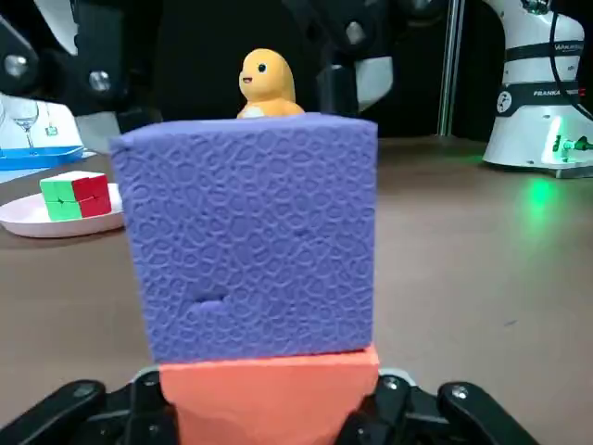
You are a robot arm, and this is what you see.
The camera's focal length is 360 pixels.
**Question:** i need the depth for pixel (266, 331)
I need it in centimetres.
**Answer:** about 9.1 cm

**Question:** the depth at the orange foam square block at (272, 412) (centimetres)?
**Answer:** about 9.6 cm

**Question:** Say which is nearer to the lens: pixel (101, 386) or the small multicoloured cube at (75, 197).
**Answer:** pixel (101, 386)

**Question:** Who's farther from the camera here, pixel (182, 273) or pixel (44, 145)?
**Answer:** pixel (44, 145)

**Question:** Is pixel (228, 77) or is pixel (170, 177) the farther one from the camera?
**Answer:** pixel (228, 77)

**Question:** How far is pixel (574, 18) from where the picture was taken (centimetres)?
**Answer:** about 58.5 cm

